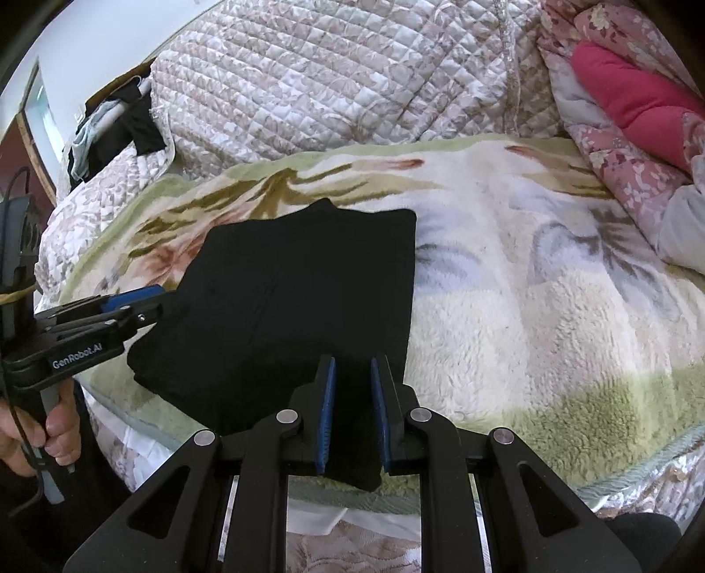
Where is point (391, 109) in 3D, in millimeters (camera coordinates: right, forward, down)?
(70, 384, -321)

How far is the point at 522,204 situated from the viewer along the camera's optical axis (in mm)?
197

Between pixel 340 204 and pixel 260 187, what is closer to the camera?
pixel 340 204

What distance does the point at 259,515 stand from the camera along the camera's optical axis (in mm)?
41

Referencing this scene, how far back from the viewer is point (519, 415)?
11.2 cm

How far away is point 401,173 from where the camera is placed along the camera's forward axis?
0.30 m

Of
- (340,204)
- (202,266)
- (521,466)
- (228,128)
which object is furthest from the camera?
(228,128)

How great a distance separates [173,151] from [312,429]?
2.355 feet

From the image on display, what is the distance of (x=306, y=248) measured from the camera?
0.650ft

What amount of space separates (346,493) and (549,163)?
0.41 m

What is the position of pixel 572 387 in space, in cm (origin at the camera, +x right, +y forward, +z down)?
(11.8, 10.2, 4.9)

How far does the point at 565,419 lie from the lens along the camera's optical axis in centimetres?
9.7

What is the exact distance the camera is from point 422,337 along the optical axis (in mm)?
154

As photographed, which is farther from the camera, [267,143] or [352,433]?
[267,143]

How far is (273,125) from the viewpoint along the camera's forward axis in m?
0.45

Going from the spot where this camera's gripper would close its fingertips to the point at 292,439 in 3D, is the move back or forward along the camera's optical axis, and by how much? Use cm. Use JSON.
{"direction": "back", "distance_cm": 6.0}

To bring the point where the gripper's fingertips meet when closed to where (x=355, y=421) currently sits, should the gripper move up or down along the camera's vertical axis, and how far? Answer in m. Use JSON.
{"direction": "down", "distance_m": 0.025}

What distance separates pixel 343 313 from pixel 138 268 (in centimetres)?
36.9

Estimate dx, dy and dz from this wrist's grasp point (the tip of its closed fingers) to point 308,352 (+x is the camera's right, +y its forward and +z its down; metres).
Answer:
(-0.024, 0.015, -0.005)

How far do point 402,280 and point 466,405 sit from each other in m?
0.09

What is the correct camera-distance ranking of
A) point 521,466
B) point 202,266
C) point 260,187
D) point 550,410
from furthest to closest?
point 260,187 → point 202,266 → point 550,410 → point 521,466

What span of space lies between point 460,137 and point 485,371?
39.7cm

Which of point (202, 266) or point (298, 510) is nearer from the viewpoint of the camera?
point (298, 510)

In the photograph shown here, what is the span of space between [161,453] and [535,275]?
12.08 inches

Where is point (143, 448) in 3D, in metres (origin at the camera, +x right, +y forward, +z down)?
(-0.172, 0.147, 0.127)

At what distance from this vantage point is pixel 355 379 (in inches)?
5.19

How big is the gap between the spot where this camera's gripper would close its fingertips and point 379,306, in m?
0.04
